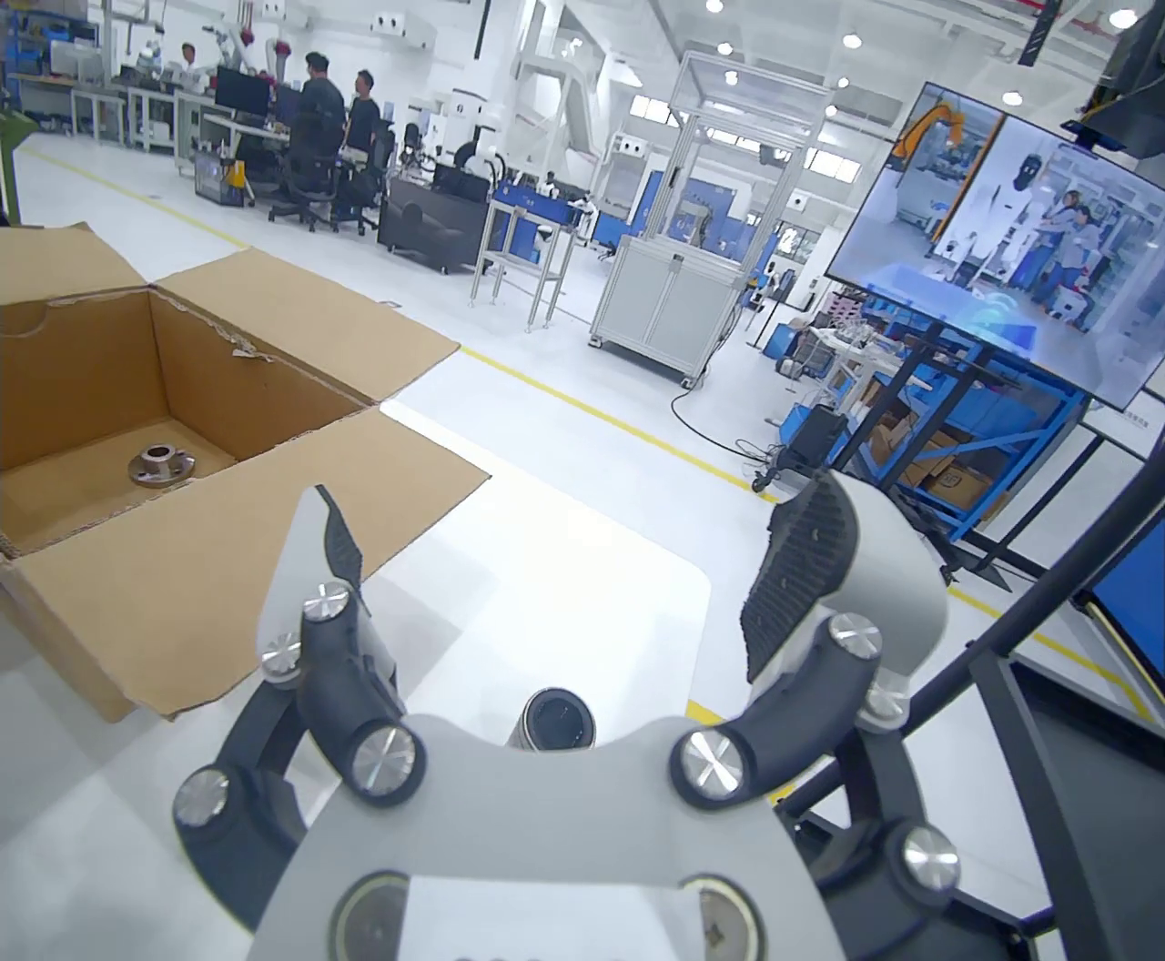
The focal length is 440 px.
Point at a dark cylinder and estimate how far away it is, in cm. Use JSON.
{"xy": [555, 719], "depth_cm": 28.9}
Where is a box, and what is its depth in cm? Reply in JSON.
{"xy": [138, 582], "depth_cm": 19.1}
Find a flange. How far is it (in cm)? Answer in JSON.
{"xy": [161, 465], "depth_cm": 41.0}
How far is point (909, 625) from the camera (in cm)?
7.4
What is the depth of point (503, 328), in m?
3.20
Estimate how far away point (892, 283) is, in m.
1.85
